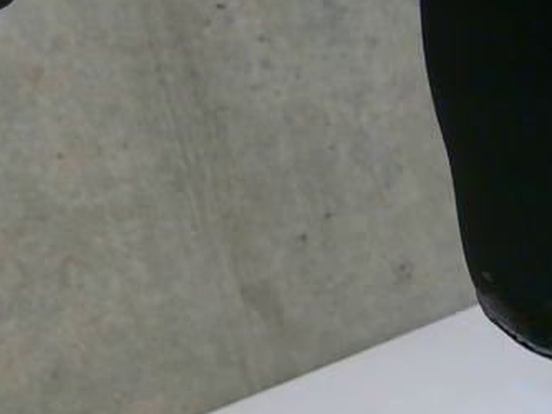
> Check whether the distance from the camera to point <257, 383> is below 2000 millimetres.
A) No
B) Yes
B)
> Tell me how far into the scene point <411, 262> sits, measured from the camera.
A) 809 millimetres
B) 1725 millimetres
A)
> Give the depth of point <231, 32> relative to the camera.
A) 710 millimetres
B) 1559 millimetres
A)
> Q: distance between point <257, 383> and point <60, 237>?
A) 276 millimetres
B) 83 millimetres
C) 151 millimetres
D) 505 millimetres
A)
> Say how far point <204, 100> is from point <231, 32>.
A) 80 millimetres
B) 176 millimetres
A)
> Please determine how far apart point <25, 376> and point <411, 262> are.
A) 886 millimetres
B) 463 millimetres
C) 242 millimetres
B)
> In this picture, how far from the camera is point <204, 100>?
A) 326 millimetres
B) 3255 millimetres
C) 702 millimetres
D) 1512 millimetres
C)
